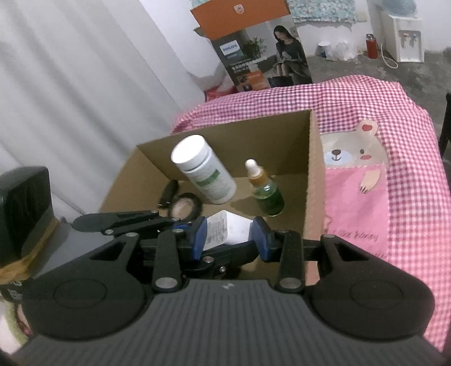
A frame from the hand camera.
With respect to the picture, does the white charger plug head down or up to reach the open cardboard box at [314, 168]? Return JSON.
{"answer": "up"}
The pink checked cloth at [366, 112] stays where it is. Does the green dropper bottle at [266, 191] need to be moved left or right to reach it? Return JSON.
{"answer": "right"}
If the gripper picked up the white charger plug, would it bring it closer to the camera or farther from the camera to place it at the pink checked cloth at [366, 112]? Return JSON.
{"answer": "farther"}
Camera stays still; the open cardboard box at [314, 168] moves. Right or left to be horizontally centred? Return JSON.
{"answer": "left"}
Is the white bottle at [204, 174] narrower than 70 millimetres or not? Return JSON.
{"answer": true}
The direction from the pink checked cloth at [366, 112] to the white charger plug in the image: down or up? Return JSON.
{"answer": "down"}
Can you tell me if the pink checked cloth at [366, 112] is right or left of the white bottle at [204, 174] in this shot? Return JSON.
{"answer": "right"}
